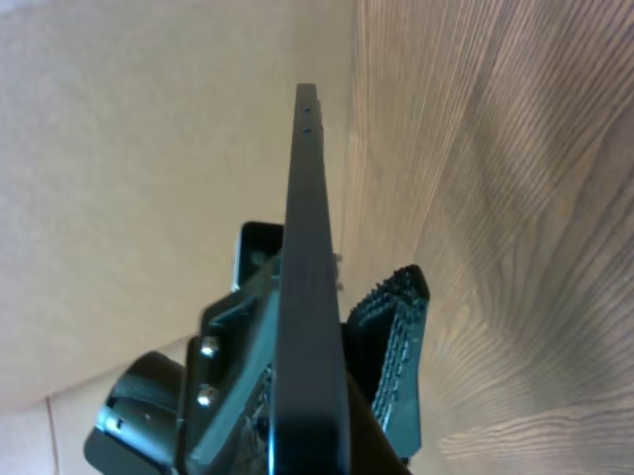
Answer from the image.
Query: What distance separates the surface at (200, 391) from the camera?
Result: 17.1 centimeters.
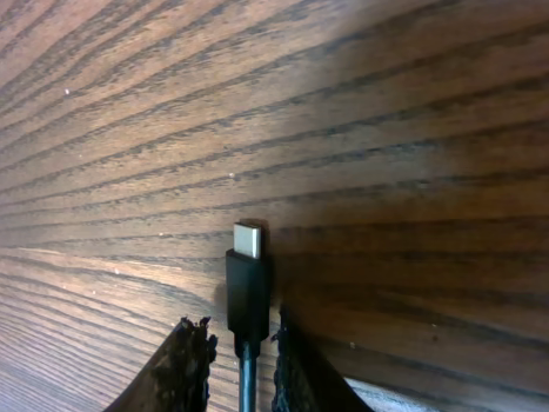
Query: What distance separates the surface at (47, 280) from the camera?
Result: 15.0 centimeters.
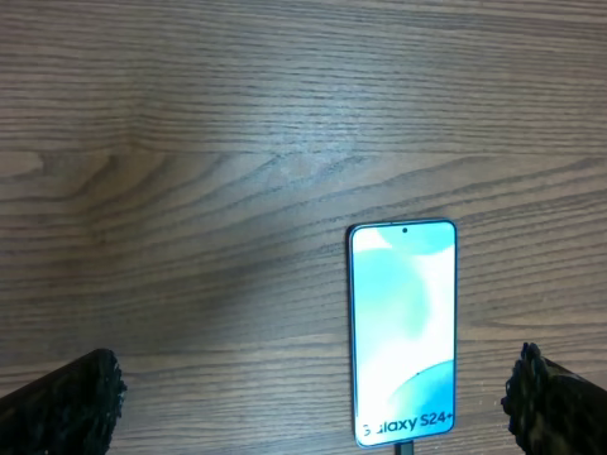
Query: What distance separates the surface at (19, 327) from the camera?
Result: 24.5 centimeters.
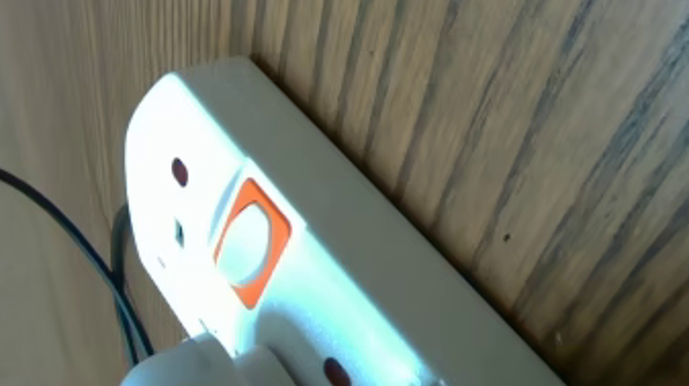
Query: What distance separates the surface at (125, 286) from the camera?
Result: 33.5 centimeters.
